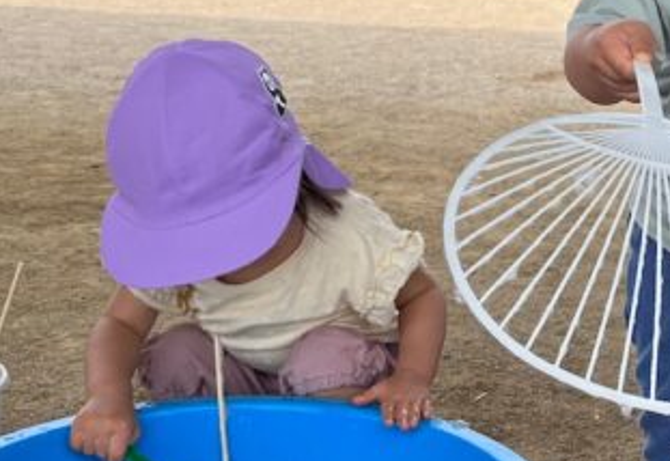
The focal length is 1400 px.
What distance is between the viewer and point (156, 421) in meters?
1.64

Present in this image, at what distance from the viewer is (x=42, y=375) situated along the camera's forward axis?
2.38 m

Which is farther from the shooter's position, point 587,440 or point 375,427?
point 587,440

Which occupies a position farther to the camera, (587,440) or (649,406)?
(587,440)

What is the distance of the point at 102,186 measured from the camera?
3713 mm

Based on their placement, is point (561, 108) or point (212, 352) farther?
point (561, 108)

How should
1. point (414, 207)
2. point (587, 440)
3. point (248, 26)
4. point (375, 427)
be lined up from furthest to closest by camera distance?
point (248, 26) → point (414, 207) → point (587, 440) → point (375, 427)

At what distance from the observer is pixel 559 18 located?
8.08m

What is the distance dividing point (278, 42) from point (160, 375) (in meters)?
4.86

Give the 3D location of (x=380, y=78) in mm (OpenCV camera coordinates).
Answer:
(178, -597, 5485)

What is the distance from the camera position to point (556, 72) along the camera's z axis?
19.1ft

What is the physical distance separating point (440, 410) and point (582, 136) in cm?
98

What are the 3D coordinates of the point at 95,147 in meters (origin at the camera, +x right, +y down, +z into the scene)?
(-0.70, -0.25, 4.21)

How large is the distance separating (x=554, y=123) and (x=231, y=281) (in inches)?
24.9

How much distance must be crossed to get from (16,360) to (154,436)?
34.5 inches

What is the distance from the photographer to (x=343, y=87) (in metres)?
5.25

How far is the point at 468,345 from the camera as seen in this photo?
2.50 meters

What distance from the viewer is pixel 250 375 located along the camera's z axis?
1.85 metres

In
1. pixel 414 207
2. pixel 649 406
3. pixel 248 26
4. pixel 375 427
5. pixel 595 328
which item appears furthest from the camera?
pixel 248 26

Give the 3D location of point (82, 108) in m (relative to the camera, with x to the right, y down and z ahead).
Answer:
(-0.85, -0.41, 4.81)

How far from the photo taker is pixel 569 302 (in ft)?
8.92

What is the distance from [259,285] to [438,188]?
195 centimetres

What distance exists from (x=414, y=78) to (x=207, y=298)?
383 cm
